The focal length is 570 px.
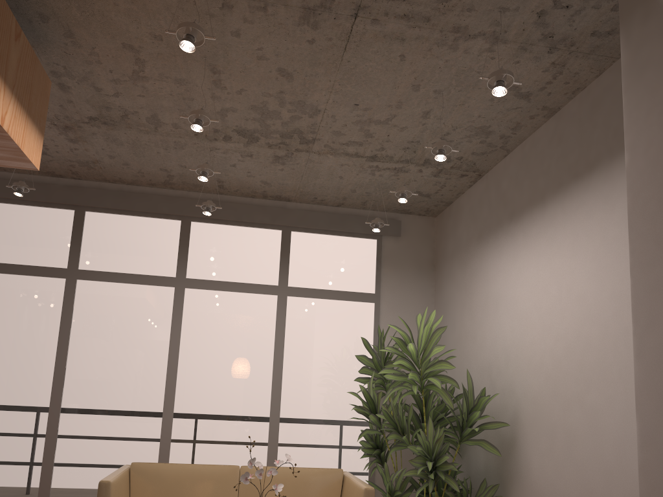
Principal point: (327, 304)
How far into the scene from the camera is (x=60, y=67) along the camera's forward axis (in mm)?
3702

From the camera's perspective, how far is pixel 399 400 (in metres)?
4.18

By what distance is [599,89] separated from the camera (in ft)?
11.4

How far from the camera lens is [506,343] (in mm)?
4423

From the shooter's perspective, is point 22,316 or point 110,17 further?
point 22,316

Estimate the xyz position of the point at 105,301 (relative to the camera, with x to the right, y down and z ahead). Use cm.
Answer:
(-214, -3, 553)

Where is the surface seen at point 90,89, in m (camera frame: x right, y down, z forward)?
(-1.64, -1.48, 3.96)

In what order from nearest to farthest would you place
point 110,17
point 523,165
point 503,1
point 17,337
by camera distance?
point 503,1, point 110,17, point 523,165, point 17,337

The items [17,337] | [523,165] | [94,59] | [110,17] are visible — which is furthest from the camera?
[17,337]

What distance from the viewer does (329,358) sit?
5.81m

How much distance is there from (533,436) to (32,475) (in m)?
4.33

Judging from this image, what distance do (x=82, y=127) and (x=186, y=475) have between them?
2.83 metres

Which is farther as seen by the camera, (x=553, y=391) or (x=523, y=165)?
(x=523, y=165)

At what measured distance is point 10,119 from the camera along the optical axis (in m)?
2.94

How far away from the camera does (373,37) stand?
3244 mm

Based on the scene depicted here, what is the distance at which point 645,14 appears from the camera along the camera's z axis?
2056 millimetres

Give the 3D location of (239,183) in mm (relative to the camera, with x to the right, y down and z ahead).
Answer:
(-856, -1172, 5556)

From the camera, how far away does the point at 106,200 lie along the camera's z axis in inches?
222

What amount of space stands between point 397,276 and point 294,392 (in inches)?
64.4

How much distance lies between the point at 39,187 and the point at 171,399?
2.43 meters

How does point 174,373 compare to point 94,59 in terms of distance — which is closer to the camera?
point 94,59

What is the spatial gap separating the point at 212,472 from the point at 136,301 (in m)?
2.08

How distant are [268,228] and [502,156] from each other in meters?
2.42
